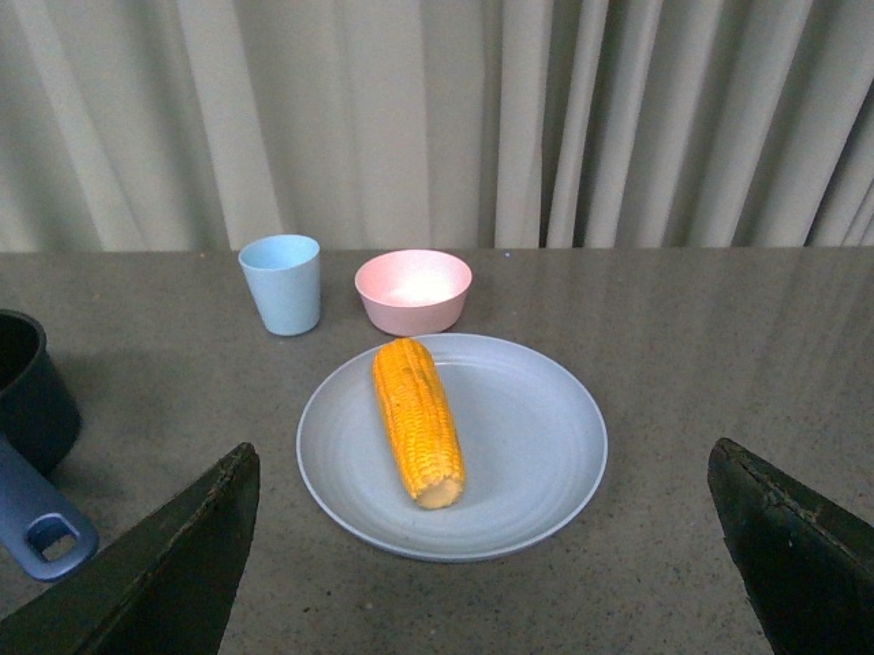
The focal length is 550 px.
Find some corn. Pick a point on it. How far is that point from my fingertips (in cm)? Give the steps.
Where the fingertips would meet: at (480, 456), depth ≈ 10.0 cm
Corn: at (414, 405), depth ≈ 38.0 cm
Ahead = object depth - fingertip depth = 38.0 - 10.0 = 28.0 cm
Right of the fingertips ≈ -2.4 cm
Down from the fingertips ≈ 2.8 cm
Distance = sqrt(ahead^2 + right^2 + down^2) = sqrt(28.0^2 + (-2.4)^2 + 2.8^2) = 28.2 cm
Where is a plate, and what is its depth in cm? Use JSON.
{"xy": [529, 423], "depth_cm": 42.8}
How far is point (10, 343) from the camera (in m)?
0.433
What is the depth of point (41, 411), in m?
0.388
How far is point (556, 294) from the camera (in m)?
0.609
